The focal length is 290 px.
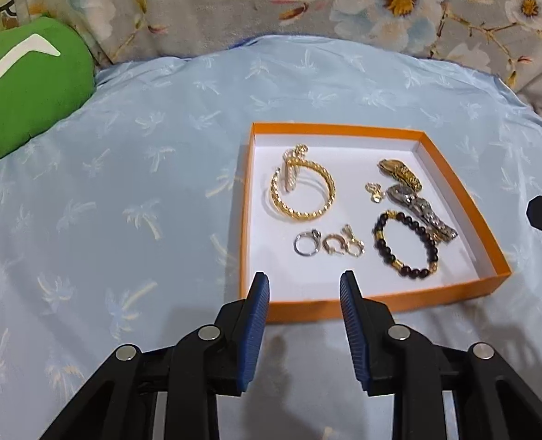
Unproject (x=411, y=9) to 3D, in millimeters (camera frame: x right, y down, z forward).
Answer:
(248, -389, 369)

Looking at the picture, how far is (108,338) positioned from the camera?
167 millimetres

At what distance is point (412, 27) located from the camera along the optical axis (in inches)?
15.86

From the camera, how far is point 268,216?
9.65 inches

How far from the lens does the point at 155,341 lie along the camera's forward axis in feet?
0.558

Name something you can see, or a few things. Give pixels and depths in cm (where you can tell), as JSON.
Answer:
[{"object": "orange-rimmed white box", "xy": [303, 278], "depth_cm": 20.6}, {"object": "green cushion", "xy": [17, 90]}, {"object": "black bead bracelet", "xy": [405, 247]}, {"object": "silver watch", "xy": [419, 210], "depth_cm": 24.2}, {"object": "gold watch", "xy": [401, 173], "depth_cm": 27.2}, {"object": "silver ring", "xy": [306, 245]}]

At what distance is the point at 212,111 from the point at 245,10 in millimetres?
235

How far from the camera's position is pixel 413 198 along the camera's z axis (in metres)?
0.249

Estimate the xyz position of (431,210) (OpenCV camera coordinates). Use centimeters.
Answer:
(15.0, -0.8, 23.7)

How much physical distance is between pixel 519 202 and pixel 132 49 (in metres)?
0.701

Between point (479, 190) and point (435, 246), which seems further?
point (479, 190)

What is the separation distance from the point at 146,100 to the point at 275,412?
42.2cm

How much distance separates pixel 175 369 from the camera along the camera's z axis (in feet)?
0.217

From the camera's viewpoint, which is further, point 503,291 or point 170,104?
point 170,104

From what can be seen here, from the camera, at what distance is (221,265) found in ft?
0.698

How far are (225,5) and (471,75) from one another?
53.5 cm

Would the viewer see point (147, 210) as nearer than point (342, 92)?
Yes

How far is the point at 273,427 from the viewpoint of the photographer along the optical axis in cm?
13.5
